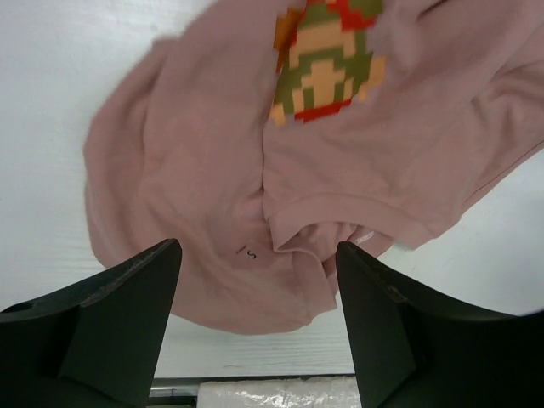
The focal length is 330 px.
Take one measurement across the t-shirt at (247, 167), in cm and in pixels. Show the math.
True span ~ 30.5 cm
Edges: (86, 167), (516, 167)
Apparent span = 516 - 86 = 430 px
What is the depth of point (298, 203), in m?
0.234
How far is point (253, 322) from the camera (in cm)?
26.0
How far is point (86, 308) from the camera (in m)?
0.076
